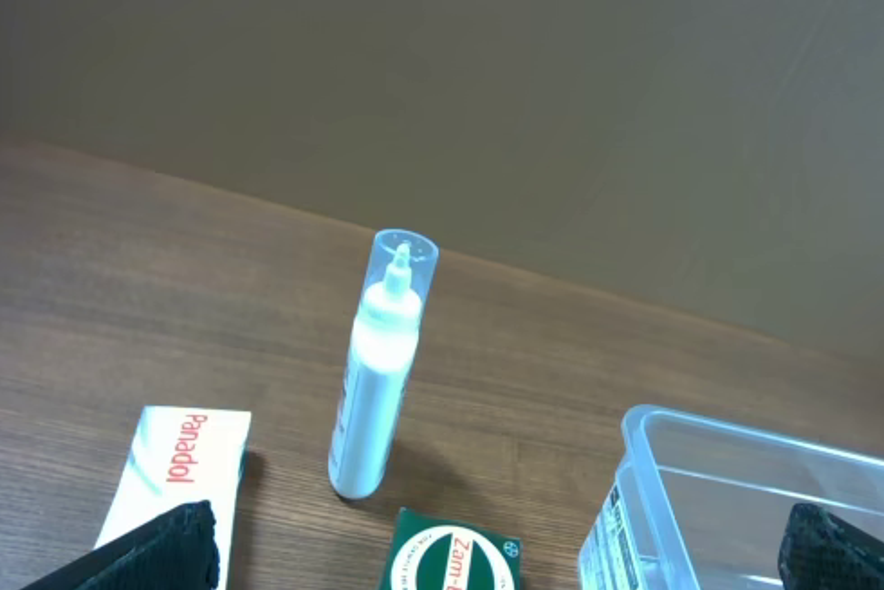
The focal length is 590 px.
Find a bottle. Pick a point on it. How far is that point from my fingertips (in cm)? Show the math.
Where the fingertips would meet: at (497, 533), depth ≈ 9.5 cm
Bottle: at (376, 368), depth ≈ 26.2 cm
Ahead = object depth - fingertip depth = 26.2 - 9.5 = 16.7 cm
Right of the fingertips ≈ -5.6 cm
Down from the fingertips ≈ -1.5 cm
Total distance = sqrt(ahead^2 + right^2 + down^2) = sqrt(16.7^2 + (-5.6)^2 + (-1.5)^2) = 17.7 cm
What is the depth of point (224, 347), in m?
0.38
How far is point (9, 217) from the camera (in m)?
0.43
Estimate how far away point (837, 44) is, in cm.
52.3
